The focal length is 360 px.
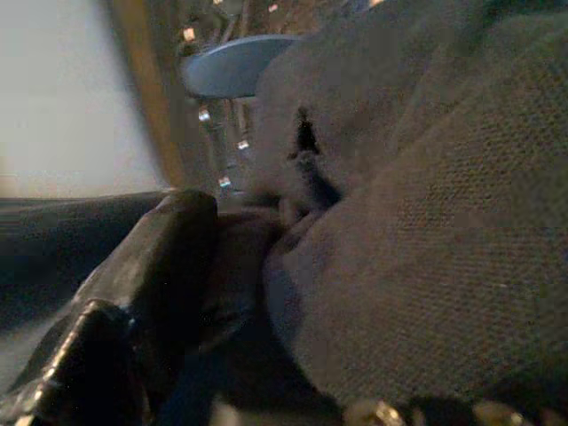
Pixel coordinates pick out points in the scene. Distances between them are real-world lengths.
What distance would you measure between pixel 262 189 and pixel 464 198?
6.8 cm

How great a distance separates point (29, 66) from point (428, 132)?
0.563ft

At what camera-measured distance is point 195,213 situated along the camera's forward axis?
0.079m

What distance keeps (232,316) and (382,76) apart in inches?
2.43

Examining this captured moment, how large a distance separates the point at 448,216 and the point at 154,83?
212 mm

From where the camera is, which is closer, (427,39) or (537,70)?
(537,70)

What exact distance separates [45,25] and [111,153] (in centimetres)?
6.1

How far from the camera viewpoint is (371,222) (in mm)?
66

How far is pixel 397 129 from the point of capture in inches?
2.92

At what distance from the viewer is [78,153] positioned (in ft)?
0.561

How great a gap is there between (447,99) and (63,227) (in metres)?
0.088

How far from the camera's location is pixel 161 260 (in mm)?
62

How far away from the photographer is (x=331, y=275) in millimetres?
68

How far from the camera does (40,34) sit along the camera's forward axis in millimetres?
157

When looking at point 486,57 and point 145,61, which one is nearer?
point 486,57

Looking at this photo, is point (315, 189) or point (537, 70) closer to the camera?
point (537, 70)

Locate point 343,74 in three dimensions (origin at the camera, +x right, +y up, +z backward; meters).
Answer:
(0.015, 0.034, -0.090)

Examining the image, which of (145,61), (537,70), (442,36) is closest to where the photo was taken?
(537,70)

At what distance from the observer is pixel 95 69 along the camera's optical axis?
0.580ft

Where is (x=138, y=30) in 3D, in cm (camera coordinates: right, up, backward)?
(-8.5, 10.4, -20.8)

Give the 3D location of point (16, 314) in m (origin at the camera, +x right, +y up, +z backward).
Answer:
(-0.060, -0.024, -0.080)

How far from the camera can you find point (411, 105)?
0.072 m

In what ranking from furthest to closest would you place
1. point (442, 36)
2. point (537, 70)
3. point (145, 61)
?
point (145, 61), point (442, 36), point (537, 70)
